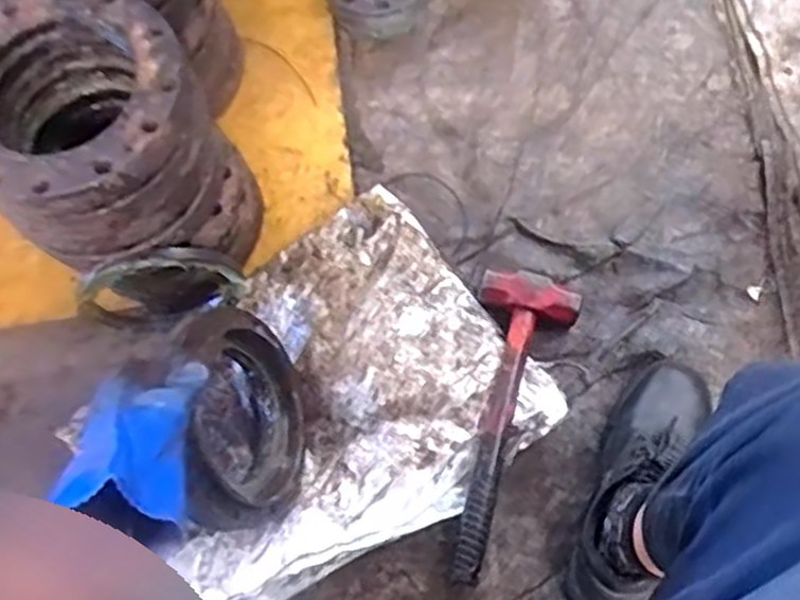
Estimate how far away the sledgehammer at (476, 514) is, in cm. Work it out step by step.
Edge pixels: (551, 279), (452, 580)
Real span across the view ≈ 32.4 cm
Apparent span = √((551 − 452)² + (580 − 279)²) = 317 px
Focal length ≈ 760 px
Depth = focal length × real span ÷ apparent span = 760 × 32.4 ÷ 317 = 77.7 cm
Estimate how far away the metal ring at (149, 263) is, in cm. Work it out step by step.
Edge pixels: (75, 299), (239, 270)
Real span across the view ≈ 16.5 cm
Apparent span = √((239 − 75)² + (299 − 270)²) = 167 px
Depth = focal length × real span ÷ apparent span = 760 × 16.5 ÷ 167 = 75.1 cm
